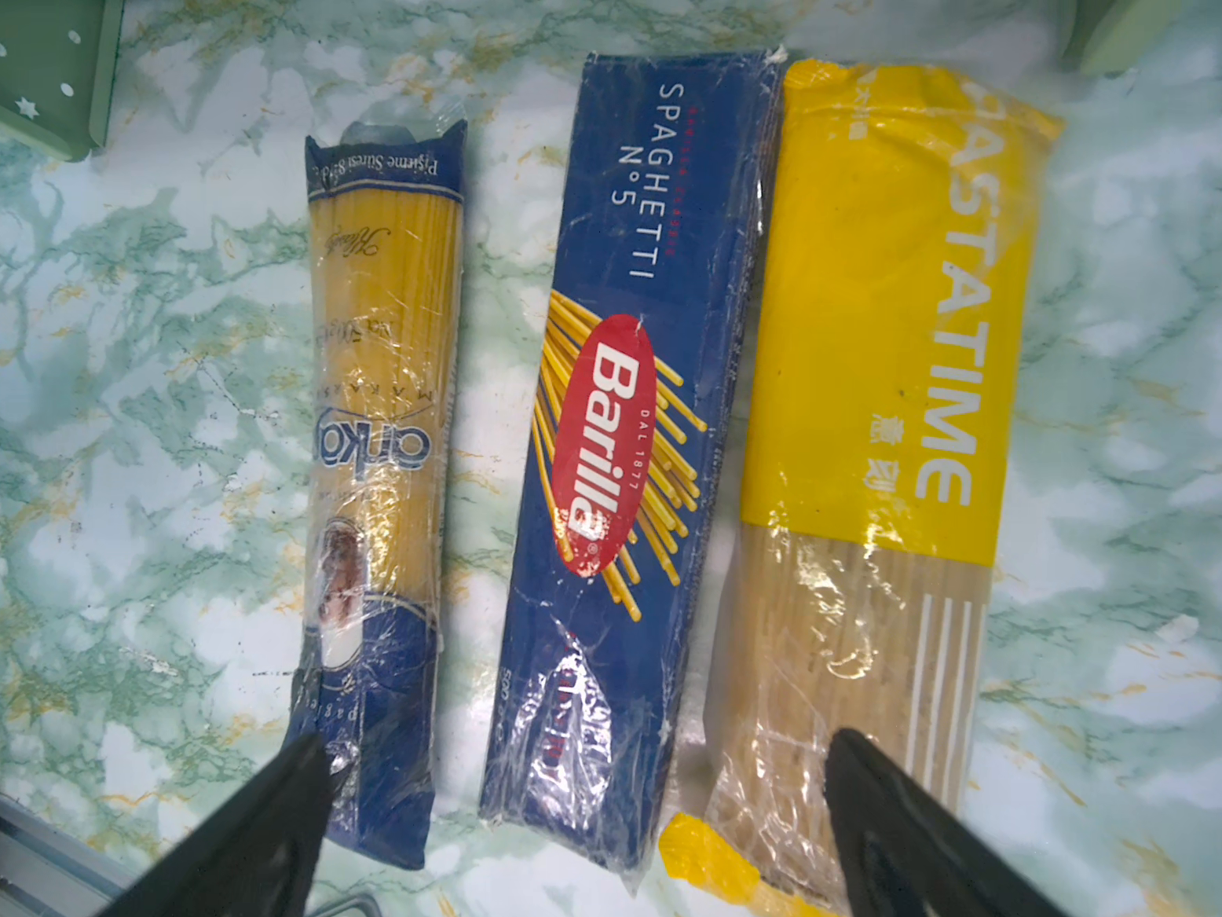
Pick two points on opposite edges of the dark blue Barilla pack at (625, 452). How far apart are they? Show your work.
Real size ≈ 6.5 cm
Opposite edges: (530, 438), (719, 466)
Apparent size = √((719 − 530)² + (466 − 438)²) = 191 px
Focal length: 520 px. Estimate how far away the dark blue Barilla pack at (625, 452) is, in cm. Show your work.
Distance from the camera = focal length × real size / apparent size = 520 × 6.5 / 191 = 17.7 cm
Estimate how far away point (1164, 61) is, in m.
0.174
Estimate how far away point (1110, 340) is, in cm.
17.4
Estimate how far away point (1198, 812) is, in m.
0.161
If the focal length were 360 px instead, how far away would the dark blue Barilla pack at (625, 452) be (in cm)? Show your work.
Distance from the camera = focal length × real size / apparent size = 360 × 6.5 / 191 = 12.3 cm
